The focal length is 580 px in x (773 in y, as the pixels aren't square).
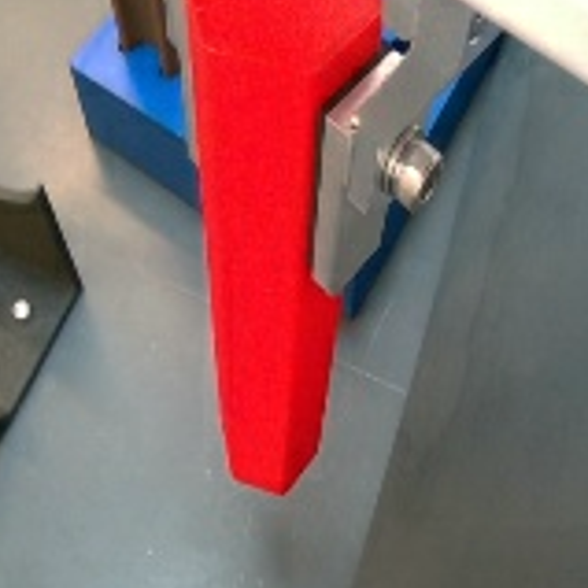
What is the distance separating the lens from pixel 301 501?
30.9 cm

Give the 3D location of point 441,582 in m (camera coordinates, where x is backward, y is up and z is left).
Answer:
(-0.246, -0.091, -0.062)

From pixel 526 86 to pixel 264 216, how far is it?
318 millimetres

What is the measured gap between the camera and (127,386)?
33.7 centimetres

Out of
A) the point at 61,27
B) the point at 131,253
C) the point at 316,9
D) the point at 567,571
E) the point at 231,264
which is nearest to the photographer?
the point at 316,9

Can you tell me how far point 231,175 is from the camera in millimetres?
128

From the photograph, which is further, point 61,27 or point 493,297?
point 61,27

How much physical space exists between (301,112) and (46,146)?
0.364 meters

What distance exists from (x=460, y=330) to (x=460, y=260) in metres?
0.046

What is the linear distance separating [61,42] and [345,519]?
1.225 ft

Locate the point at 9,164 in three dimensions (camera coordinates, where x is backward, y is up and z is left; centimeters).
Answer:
(-41.5, 7.3, 21.2)

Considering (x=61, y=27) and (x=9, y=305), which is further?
(x=61, y=27)

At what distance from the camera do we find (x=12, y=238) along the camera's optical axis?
1.143ft

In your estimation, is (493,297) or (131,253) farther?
(131,253)

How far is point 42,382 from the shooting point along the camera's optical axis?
1.109 ft

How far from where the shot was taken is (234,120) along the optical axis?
12.0 centimetres

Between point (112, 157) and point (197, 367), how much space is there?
152 mm

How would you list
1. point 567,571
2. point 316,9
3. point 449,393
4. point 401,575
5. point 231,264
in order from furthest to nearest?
1. point 449,393
2. point 401,575
3. point 567,571
4. point 231,264
5. point 316,9

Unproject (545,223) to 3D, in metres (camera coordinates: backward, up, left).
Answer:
(-0.313, 0.028, -0.132)

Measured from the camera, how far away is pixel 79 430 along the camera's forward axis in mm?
325

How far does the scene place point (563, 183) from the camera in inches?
12.51

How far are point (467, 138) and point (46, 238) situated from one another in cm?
28.9

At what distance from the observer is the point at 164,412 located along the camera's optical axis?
0.330 m
